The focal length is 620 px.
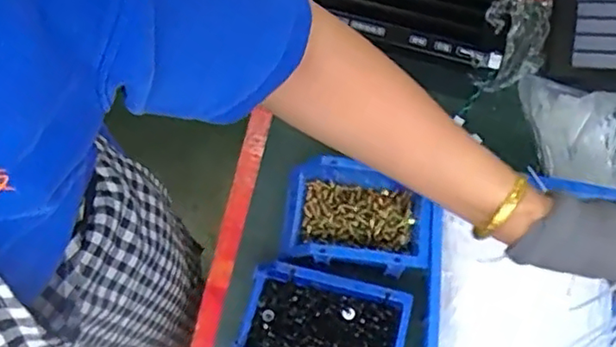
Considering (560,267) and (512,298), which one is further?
(512,298)

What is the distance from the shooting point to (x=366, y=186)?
675mm

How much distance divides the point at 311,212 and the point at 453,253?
0.154 m

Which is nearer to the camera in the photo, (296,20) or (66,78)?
(66,78)

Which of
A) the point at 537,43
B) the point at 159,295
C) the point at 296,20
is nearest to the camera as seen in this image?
the point at 296,20

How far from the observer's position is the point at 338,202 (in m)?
0.676

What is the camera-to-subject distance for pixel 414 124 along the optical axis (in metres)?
0.447

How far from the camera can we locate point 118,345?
1.911 ft

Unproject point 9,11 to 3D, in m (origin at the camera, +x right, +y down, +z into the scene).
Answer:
(-0.107, -0.058, 0.222)

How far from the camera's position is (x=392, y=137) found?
0.452m

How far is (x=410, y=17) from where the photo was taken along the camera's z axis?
29.17 inches

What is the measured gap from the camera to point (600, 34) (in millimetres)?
765

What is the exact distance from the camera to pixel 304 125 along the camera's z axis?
45.8 centimetres

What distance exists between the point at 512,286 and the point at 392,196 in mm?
153

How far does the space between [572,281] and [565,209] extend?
0.196 m

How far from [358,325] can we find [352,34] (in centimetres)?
30.1

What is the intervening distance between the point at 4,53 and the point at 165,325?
1.588 ft

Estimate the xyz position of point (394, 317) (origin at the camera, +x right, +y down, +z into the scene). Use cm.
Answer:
(8.5, 14.1, 60.6)

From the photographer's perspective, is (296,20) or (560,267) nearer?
(296,20)

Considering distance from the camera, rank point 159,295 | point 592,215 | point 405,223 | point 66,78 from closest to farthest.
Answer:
1. point 66,78
2. point 592,215
3. point 159,295
4. point 405,223

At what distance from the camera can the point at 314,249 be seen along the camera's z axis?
0.616 m

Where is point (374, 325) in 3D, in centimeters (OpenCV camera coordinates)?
(6.5, 15.0, 60.6)

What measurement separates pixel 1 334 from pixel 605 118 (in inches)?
27.13
